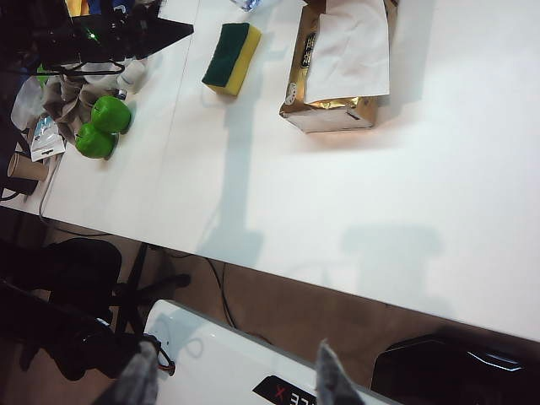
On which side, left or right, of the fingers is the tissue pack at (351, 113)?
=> Right.
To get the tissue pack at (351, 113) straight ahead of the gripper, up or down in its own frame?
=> You'd move down.
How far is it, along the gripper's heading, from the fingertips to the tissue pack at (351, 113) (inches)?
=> About 12.4 in along the axis.
